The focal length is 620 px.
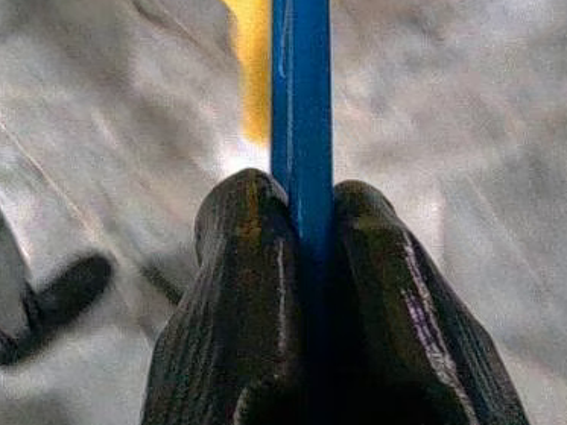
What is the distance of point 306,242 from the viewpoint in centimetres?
8.2

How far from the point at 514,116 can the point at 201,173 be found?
44.8 centimetres

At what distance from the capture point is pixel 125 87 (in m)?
0.873

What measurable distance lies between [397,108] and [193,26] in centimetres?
32.5

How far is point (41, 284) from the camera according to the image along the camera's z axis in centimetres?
76.0

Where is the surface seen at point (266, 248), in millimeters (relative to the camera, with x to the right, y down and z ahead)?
(-2, 4, 73)

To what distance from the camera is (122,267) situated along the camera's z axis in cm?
78.6

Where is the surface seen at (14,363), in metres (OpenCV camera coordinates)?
(-0.325, 0.183, 0.736)

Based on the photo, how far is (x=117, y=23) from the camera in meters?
0.909

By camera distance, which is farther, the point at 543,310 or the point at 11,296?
the point at 543,310

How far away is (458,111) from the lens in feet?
2.863

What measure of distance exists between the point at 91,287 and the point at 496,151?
1.863 ft

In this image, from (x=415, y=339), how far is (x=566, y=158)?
0.881m

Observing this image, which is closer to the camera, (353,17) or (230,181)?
(230,181)

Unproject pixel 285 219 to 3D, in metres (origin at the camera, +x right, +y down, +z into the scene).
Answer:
(0.000, 0.001, 0.083)

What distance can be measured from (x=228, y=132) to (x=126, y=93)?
162 mm

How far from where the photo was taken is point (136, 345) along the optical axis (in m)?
0.753

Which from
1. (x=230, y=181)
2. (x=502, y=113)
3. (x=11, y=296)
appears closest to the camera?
(x=230, y=181)

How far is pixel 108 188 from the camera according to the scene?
822 millimetres

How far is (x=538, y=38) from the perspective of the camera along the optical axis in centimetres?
91.7

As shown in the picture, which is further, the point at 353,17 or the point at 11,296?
the point at 353,17

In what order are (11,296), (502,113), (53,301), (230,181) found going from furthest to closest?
(502,113)
(53,301)
(11,296)
(230,181)

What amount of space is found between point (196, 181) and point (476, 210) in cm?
37.4
